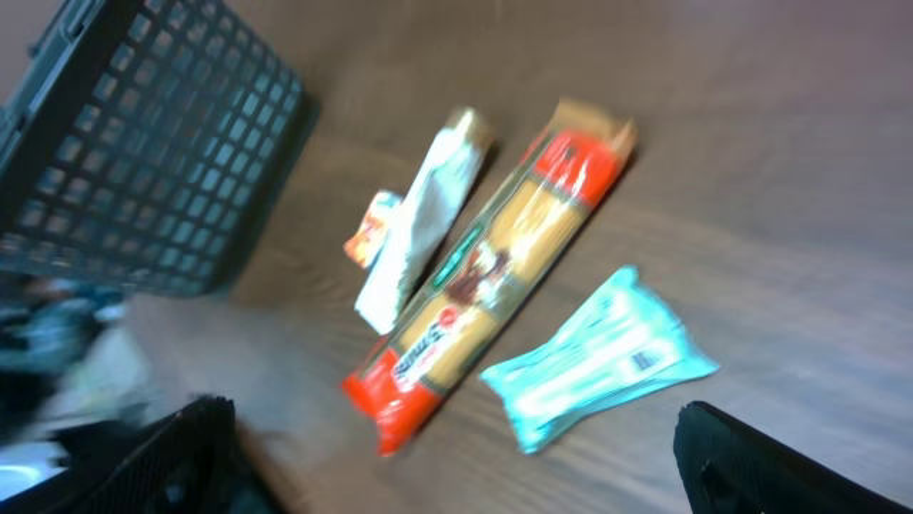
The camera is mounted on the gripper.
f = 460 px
How far forward until the jaws are level with the gold cap seen at (467, 122)?
35.8 cm more.
Align with the gold cap seen at (467, 122): left or right?
Right, I think.
Say how far the tool tip is from the small teal packet seen at (619, 351).
Around 22.3 cm to the small teal packet seen at (619, 351).
